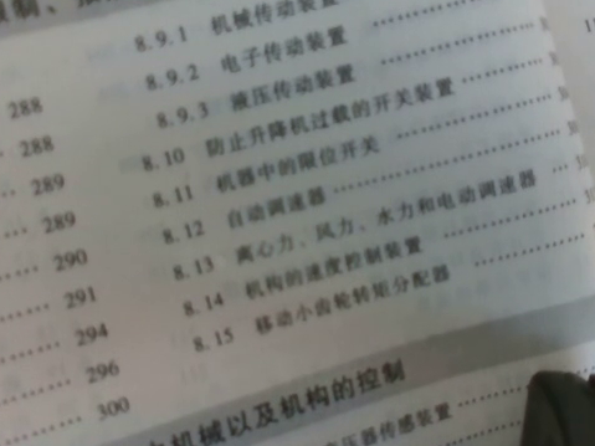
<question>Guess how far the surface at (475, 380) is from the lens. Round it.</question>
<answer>12 centimetres</answer>
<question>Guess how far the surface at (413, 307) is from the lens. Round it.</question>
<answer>12 centimetres</answer>
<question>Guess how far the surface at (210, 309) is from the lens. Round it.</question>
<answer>12 centimetres</answer>
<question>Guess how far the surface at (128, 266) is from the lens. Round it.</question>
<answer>11 centimetres</answer>
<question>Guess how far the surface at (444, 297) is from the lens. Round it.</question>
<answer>13 centimetres</answer>
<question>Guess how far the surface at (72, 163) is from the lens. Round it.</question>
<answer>11 centimetres</answer>
